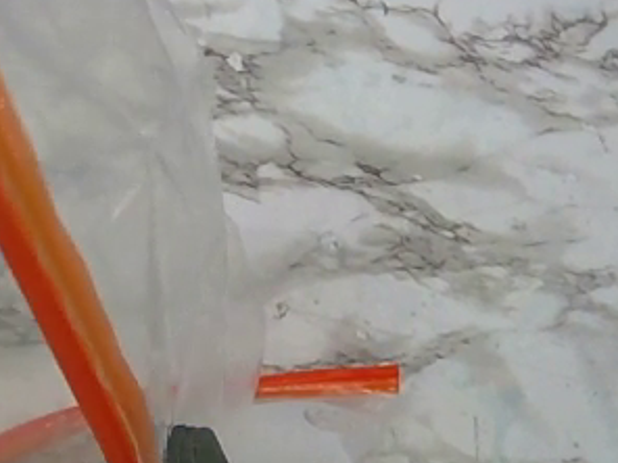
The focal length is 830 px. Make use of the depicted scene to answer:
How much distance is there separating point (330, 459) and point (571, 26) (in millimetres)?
289

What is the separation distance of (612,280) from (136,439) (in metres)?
0.356

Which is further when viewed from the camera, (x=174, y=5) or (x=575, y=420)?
(x=174, y=5)

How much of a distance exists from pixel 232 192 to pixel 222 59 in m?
0.085

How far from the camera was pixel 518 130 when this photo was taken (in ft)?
1.528

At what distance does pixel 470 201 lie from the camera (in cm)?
44.4

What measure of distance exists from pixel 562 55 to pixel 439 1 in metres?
0.075

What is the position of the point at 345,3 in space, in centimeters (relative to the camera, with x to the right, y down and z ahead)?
(1.9, -13.0, 49.8)

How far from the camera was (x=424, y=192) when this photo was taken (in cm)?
44.4

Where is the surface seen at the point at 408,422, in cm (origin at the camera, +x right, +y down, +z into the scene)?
(4.6, 9.0, 38.8)

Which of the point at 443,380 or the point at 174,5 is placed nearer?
the point at 443,380

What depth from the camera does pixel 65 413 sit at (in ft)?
1.228

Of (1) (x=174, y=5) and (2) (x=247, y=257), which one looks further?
(1) (x=174, y=5)

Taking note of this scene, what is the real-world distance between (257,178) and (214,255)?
4.9 centimetres

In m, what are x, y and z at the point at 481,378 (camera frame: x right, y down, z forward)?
(0.082, 0.071, 0.400)

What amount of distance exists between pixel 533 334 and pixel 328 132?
0.492 ft

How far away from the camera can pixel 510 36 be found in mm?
494

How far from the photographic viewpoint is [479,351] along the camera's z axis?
16.02 inches

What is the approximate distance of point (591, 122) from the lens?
47.1 cm

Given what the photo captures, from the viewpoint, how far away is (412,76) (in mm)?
478

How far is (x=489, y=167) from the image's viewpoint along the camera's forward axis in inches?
17.88
